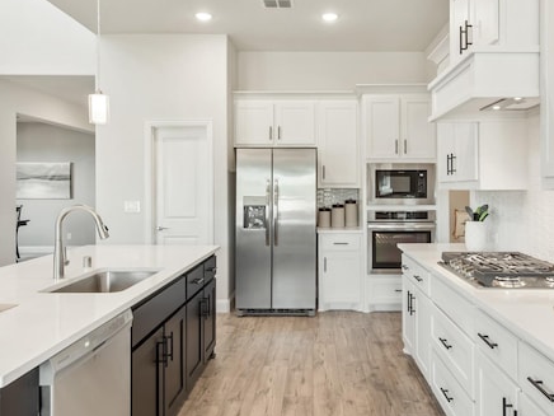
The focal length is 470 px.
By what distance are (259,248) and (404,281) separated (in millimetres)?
1893

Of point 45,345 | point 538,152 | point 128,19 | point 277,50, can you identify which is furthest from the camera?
point 277,50

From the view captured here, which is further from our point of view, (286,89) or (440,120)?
(286,89)

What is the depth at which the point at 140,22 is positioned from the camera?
4.97m

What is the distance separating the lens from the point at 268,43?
559cm

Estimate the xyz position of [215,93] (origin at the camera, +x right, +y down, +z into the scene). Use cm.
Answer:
(-68, -126, 527)

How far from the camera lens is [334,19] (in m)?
4.79

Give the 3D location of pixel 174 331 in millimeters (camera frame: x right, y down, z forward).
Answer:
(-573, 694, 2641)

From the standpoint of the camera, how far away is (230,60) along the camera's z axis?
5501 millimetres

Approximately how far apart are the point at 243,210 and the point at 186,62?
1749 mm

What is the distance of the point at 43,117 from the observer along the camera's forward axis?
6990mm

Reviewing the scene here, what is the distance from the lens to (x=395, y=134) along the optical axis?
525 cm

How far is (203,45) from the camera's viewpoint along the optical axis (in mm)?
5280

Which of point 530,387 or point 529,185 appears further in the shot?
point 529,185

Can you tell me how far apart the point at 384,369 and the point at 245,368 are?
3.46ft

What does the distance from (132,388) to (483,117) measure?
2.47 m

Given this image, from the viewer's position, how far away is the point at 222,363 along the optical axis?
12.1ft

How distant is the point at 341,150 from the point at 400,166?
0.72m

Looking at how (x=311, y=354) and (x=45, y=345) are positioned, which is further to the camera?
(x=311, y=354)

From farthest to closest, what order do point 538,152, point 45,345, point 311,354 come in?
point 311,354, point 538,152, point 45,345

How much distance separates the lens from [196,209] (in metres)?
5.36

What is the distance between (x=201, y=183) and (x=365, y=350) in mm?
2604

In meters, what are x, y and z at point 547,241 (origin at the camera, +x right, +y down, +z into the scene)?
(1.56, 0.19, 2.66)
